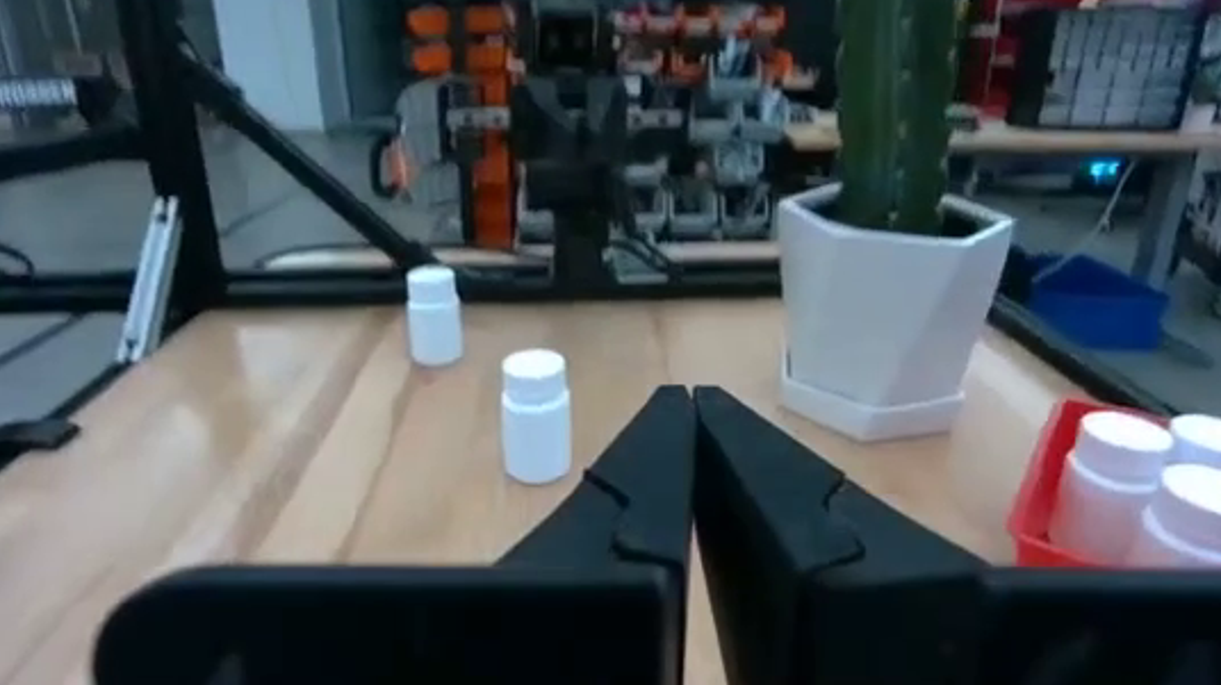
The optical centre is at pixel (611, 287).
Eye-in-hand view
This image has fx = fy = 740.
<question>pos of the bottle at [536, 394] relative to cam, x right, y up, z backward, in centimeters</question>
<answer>(-4.3, -5.9, -41.1)</answer>
